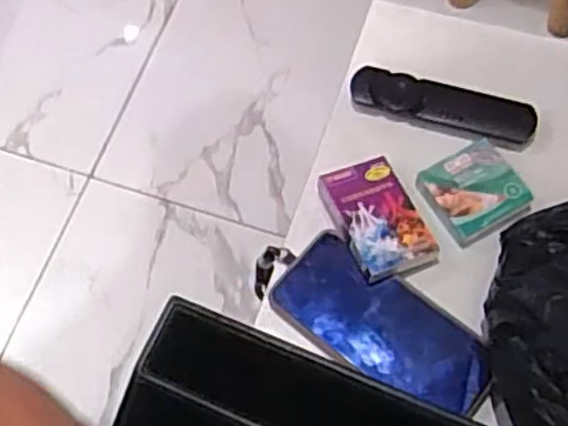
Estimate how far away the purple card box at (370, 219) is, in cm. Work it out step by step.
Edges: (345, 166), (409, 271)
Actual size ≈ 9.2 cm
Apparent size = √((409 - 345)² + (271 - 166)²) = 123 px
Focal length ≈ 770 px
Distance = focal length · actual size / apparent size = 770 · 9.2 / 123 = 57.6 cm
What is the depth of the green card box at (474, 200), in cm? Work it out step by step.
Edges: (435, 215), (515, 170)
Actual size ≈ 7.0 cm
Apparent size = √((515 - 435)² + (215 - 170)²) = 92 px
Distance = focal length · actual size / apparent size = 770 · 7.0 / 92 = 58.6 cm
